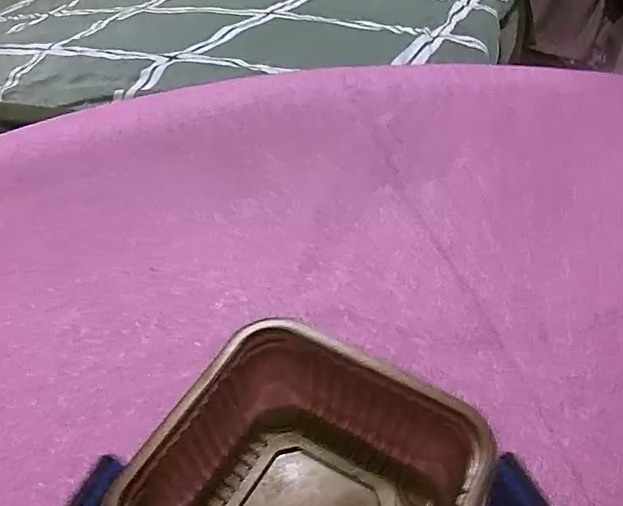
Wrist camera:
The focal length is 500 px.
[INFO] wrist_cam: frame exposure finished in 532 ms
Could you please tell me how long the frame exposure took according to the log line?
The log line says the frame exposure took 532 ms.
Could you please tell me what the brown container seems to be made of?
It appears to be made of thin moulded plastic.
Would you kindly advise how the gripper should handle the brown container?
Please hold it gently by its sides or rim, as squeezing too hard could bend it.
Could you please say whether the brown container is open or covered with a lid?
It is open, with no lid on top.
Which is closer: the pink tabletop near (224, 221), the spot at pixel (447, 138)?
the pink tabletop near (224, 221)
